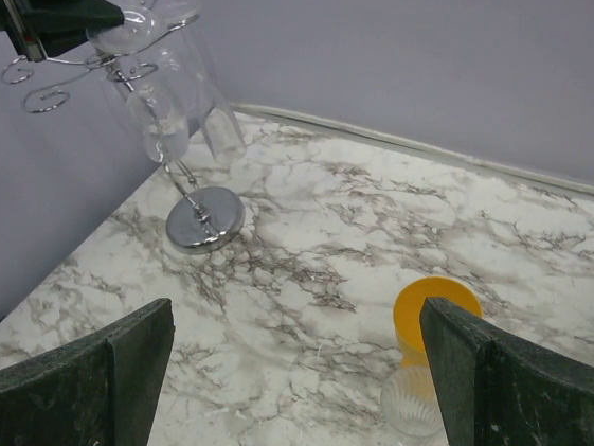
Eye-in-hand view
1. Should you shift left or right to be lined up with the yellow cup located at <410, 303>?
In the photo, the yellow cup located at <410, 303> is found to the right of the gripper.
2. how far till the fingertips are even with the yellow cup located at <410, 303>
The yellow cup located at <410, 303> lies ahead of the gripper tips, along the gripper axis, by 0.141 metres.
